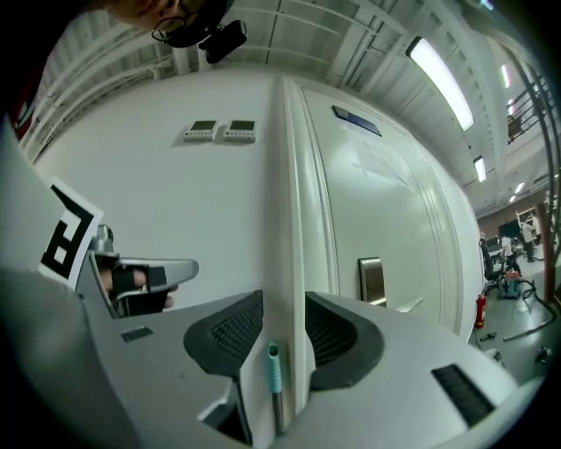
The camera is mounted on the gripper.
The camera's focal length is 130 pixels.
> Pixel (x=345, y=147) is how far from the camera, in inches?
That's 15.9 inches.
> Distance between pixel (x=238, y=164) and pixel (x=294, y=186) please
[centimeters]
They're about 14.2 centimeters apart.
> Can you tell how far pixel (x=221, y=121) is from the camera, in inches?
Depth: 12.7 inches.
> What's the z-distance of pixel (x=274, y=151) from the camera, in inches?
It's about 12.5 inches away.
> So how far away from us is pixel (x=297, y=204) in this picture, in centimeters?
Somewhere near 25.6 centimeters.
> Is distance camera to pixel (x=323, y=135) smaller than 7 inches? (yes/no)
no
